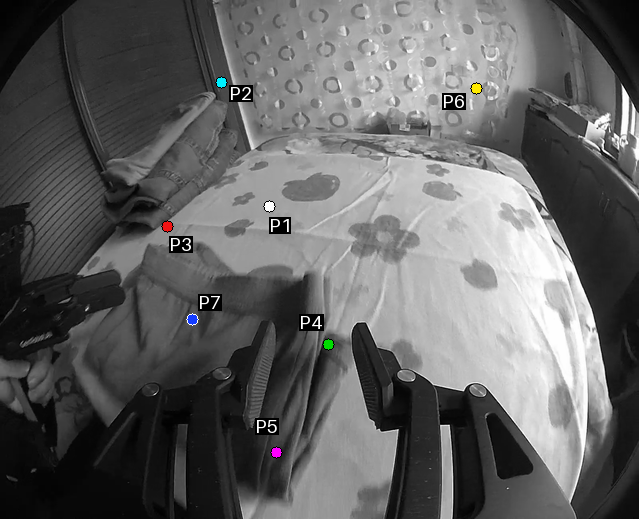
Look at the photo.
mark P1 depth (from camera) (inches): 12
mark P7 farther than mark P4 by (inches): 1
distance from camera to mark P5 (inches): 4
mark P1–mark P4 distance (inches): 8
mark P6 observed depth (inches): 45
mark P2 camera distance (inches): 63
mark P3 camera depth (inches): 13
